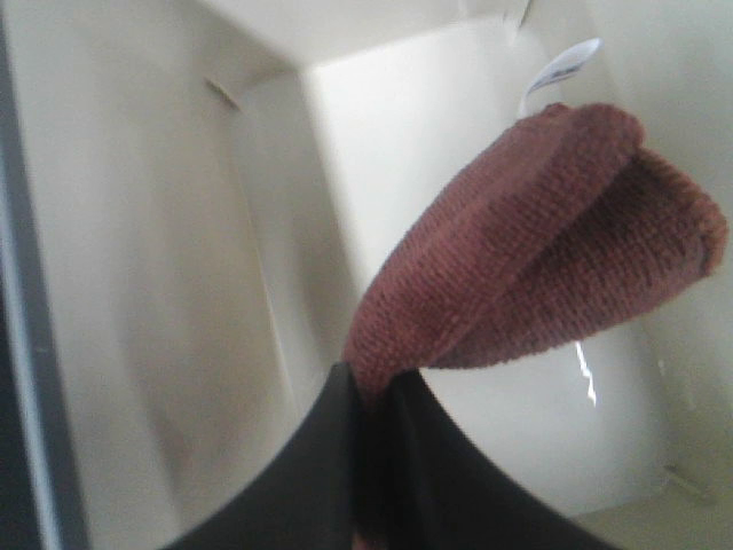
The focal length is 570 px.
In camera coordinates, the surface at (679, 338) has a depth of 327 millimetres.
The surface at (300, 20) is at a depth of 350 millimetres.
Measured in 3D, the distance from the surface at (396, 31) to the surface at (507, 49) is 73 millimetres.
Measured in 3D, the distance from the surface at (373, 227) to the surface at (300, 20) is 134 millimetres.
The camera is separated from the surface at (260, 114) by 388 millimetres.
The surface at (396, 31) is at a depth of 376 millimetres.
